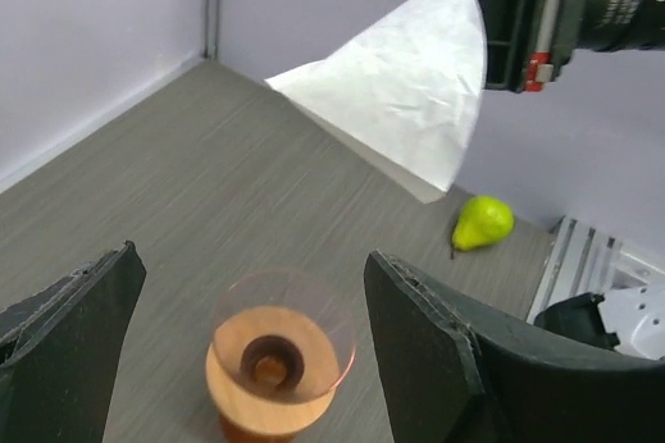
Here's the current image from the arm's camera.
Q1. Should the jaws be shifted right to match up with the paper located at [396, 94]? Write 1 for yes and 0 for no.
A1. 1

Q2. fingertips to the paper located at [396, 94], forward component along the approach axis only? Use m.
A2. 0.112 meters

